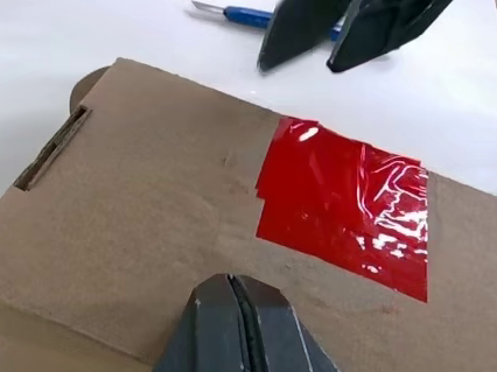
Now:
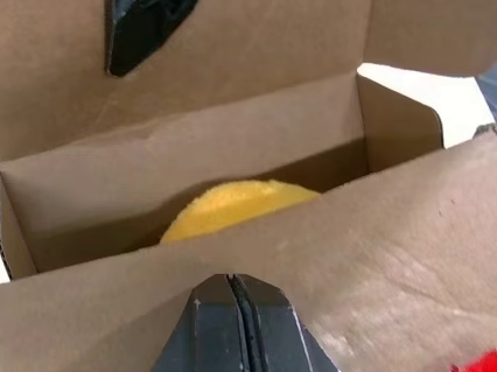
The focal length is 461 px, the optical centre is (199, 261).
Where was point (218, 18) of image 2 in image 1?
out of view
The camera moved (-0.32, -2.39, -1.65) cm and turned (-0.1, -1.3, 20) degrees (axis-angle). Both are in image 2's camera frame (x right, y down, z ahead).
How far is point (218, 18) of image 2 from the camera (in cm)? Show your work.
Match in image 1: out of view, so can't triangulate
Estimated depth ≈ 14.3 cm
